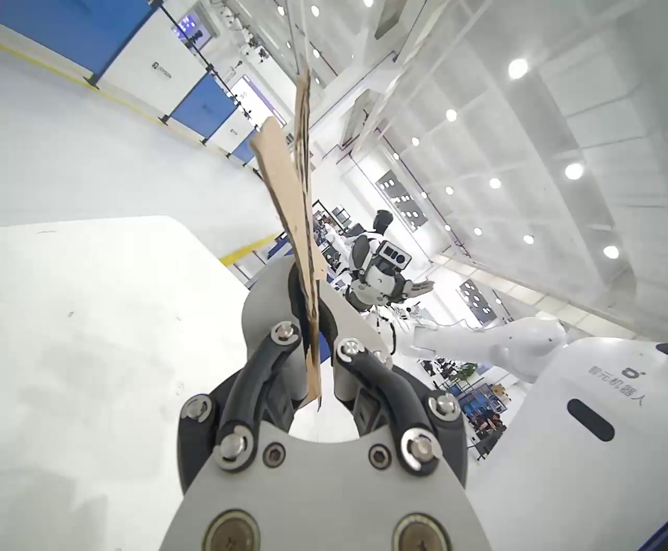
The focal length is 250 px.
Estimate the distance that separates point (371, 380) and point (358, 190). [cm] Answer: approx. 752 cm
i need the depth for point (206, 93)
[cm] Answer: approx. 376 cm
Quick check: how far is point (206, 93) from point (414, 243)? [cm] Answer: approx. 592 cm
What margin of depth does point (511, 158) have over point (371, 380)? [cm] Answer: approx. 407 cm
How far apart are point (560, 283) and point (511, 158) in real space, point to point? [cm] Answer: approx. 301 cm
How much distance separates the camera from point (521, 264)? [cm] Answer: approx. 581 cm
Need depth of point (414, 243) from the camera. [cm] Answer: approx. 720 cm
